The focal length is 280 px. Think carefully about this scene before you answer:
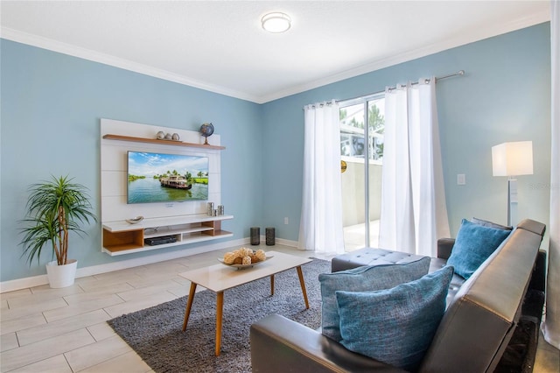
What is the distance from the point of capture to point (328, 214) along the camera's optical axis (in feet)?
14.0

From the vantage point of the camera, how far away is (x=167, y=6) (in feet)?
8.20

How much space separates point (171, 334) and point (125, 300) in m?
0.92

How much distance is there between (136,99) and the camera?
12.4 feet

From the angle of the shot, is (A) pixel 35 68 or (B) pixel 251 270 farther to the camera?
(A) pixel 35 68

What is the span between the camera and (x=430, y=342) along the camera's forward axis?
0.88 m

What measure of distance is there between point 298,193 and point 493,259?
12.3ft

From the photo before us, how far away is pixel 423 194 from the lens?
10.7 ft

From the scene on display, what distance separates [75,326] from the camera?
219 cm

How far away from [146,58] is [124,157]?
131cm

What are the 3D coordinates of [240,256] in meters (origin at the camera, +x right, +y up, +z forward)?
(-0.32, -0.55, 2.19)

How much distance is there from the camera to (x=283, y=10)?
8.44ft

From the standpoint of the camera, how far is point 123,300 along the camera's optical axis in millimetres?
2654

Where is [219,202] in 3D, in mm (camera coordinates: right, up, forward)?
(-1032, -275, 4691)

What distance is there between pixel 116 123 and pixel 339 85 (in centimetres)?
317

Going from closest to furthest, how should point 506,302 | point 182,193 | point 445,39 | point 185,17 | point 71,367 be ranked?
point 506,302 < point 71,367 < point 185,17 < point 445,39 < point 182,193

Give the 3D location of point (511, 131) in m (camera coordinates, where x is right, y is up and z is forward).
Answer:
(2.35, 0.56, 2.81)

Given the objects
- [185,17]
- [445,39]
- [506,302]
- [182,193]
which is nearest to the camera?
[506,302]

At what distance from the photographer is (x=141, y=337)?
2.00 metres

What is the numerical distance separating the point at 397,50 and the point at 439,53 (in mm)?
471

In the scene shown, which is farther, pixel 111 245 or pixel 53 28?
pixel 111 245

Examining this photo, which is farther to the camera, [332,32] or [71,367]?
[332,32]

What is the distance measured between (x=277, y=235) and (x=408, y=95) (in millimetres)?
3097
